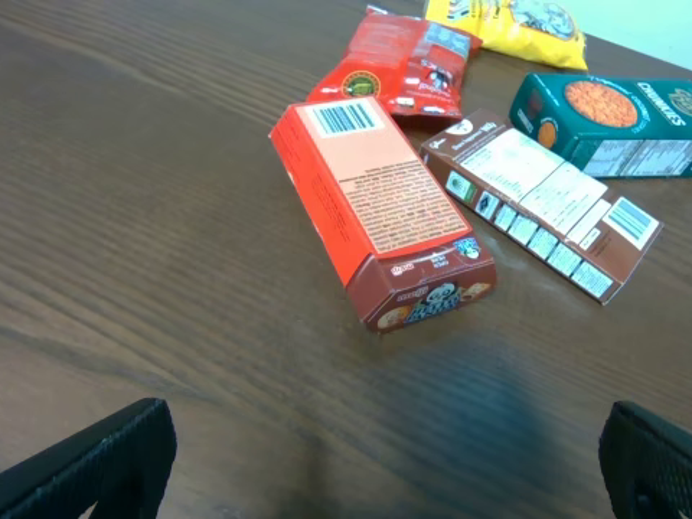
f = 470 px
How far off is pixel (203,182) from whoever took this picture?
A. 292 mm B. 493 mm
A
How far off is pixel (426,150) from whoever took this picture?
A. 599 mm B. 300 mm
B
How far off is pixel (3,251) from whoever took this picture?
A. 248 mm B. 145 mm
A
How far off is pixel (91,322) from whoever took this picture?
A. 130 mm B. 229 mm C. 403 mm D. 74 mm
B
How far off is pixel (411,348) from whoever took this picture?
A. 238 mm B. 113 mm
A
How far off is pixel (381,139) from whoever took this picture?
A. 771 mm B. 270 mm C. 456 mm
B
